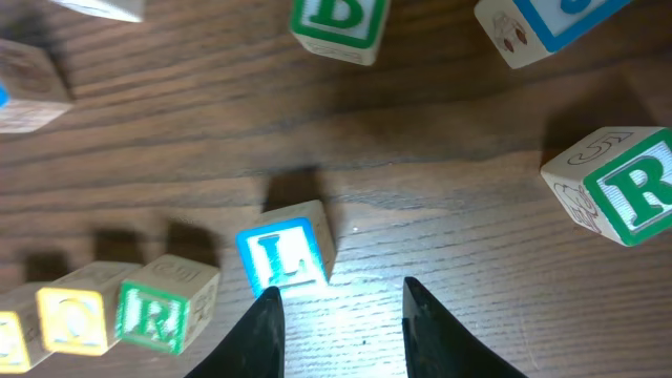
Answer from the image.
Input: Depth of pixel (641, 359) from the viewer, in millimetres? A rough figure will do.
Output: 151 millimetres
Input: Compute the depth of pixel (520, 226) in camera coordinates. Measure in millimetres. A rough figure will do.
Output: 147 millimetres
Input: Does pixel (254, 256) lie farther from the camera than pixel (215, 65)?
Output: no
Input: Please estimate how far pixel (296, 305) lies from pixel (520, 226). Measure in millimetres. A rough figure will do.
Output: 109 millimetres
